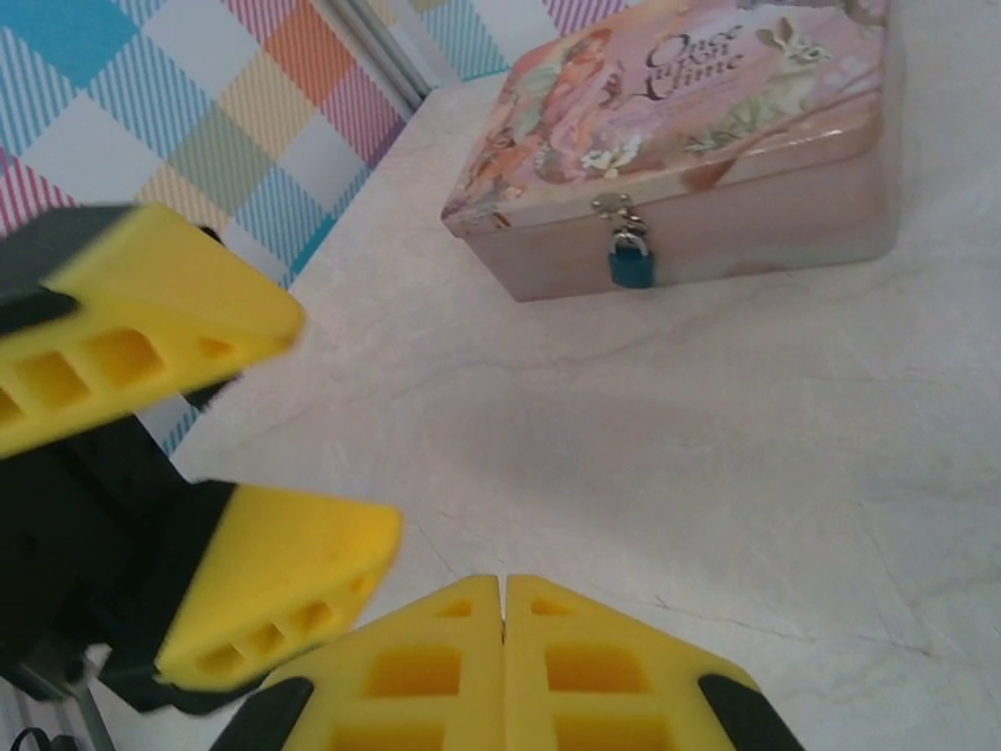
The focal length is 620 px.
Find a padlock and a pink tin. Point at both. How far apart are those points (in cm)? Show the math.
Padlock: pixel (631, 258), depth ≈ 34.6 cm
Pink tin: pixel (696, 140), depth ≈ 29.9 cm
Difference across the image ≈ 5.4 cm
Depth difference = 34.6 - 29.9 = 4.7 cm
Distance = sqrt(difference across the image^2 + depth difference^2) = sqrt(5.4^2 + 4.7^2) = 7.2 cm
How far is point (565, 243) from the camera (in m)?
0.37
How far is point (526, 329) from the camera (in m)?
0.43
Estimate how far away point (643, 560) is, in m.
0.29
